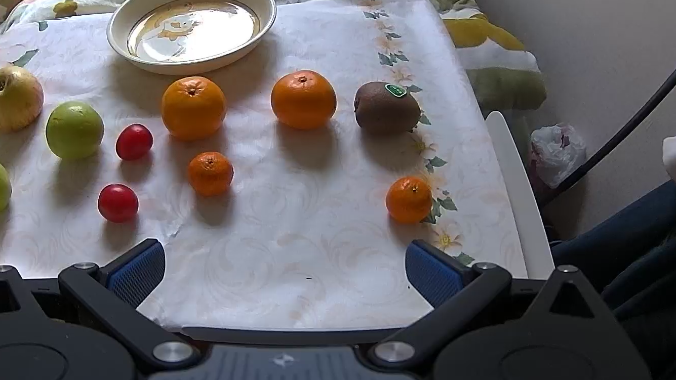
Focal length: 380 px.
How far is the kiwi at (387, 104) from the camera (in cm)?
34.1
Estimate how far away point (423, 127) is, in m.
0.347
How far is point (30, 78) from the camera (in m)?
0.318
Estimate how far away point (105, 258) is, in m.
0.257
